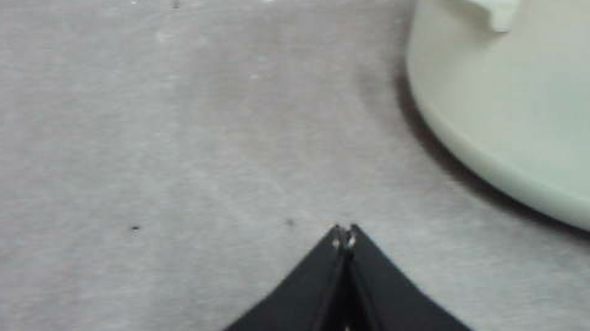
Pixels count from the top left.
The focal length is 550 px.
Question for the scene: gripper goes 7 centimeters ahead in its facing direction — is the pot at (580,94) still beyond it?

yes

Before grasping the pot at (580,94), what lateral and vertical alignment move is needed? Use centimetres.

right 9.4; up 0.6

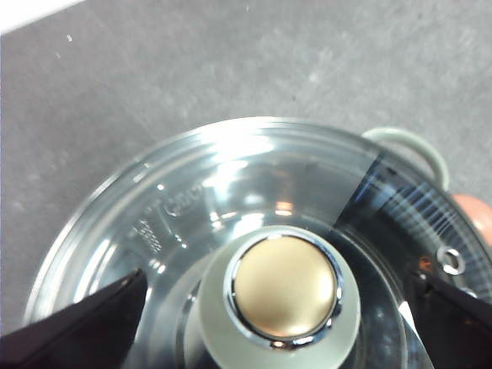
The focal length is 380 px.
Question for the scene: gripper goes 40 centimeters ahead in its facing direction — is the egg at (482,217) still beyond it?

no

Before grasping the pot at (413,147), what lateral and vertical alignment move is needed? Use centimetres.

right 9.3; up 1.4

